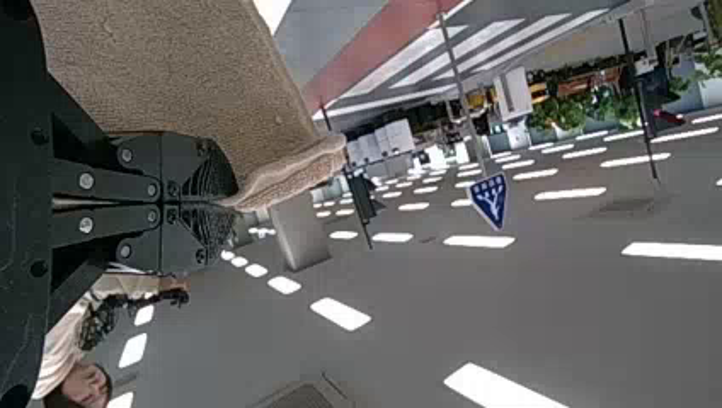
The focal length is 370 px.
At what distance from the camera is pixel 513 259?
4438mm

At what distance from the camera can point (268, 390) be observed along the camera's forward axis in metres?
3.347

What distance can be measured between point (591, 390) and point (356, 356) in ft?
6.306

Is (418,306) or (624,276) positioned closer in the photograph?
(624,276)

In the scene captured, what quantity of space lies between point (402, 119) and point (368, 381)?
6.601 m

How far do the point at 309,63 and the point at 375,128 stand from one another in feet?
19.962

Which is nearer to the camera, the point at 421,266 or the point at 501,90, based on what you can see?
the point at 421,266

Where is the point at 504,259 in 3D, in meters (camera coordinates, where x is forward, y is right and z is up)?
(4.520, 1.764, -0.699)

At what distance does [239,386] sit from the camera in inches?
140.04

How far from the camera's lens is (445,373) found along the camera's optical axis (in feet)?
9.051

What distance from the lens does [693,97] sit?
397.58 inches

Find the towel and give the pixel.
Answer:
(186,68)

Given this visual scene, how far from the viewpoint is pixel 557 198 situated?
632.9 centimetres

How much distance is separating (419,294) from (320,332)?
120.6 cm

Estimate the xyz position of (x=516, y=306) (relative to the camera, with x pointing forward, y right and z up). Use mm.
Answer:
(3347, 1418, -954)

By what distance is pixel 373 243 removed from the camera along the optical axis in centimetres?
704.5

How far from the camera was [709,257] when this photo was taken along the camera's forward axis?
10.247 feet

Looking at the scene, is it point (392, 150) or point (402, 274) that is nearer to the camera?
point (402, 274)
